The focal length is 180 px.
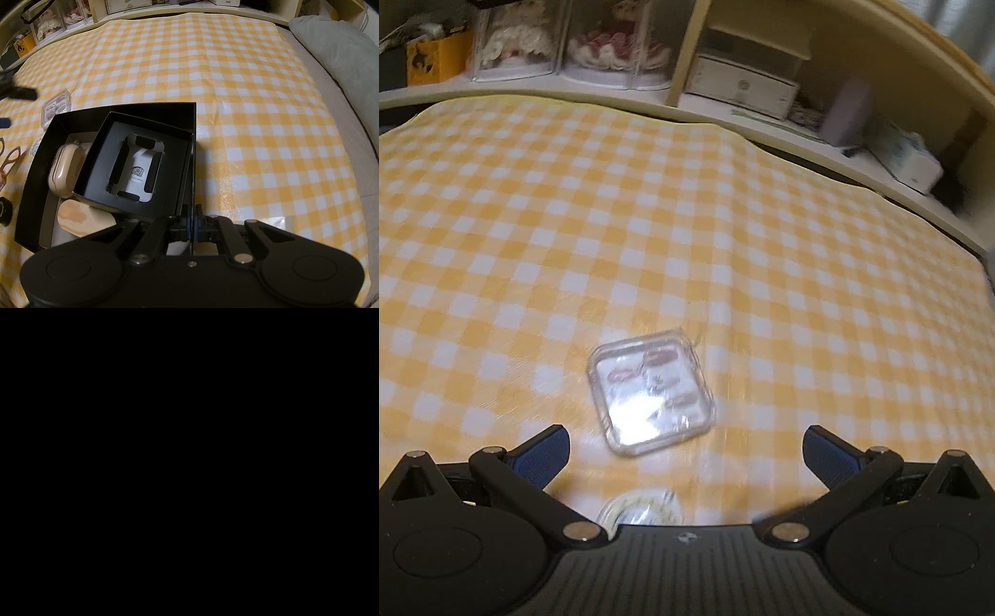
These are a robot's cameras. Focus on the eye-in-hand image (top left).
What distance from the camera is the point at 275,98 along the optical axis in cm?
26.8

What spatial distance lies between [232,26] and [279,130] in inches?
14.23

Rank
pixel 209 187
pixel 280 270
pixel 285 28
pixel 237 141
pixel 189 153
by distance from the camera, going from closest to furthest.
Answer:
pixel 280 270, pixel 189 153, pixel 209 187, pixel 237 141, pixel 285 28

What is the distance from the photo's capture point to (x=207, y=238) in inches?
3.56

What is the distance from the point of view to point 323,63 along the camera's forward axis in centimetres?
32.1

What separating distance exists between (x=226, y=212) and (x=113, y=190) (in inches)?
4.86

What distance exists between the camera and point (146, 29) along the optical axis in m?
0.37

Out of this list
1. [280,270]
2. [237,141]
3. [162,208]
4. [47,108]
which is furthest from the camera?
[47,108]

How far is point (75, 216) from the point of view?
0.16 m

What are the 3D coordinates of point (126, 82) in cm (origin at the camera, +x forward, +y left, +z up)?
(28.4, 12.2, 15.2)

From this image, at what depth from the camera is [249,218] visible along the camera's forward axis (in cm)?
18.6

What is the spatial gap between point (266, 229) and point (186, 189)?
9.4 centimetres

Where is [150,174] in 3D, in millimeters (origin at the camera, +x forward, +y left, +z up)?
(174, 44, -11)

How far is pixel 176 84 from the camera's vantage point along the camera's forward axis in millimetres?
277

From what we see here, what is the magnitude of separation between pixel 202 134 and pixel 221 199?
0.09 metres

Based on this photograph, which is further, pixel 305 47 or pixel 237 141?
pixel 305 47

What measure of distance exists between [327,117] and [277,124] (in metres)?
0.13

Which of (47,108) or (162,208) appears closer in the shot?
(162,208)

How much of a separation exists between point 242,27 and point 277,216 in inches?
19.10

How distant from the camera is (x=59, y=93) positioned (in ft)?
0.91

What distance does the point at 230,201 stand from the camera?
19.5 cm

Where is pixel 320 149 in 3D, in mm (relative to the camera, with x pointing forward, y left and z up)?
(227, -204, 24)

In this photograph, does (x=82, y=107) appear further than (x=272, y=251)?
Yes
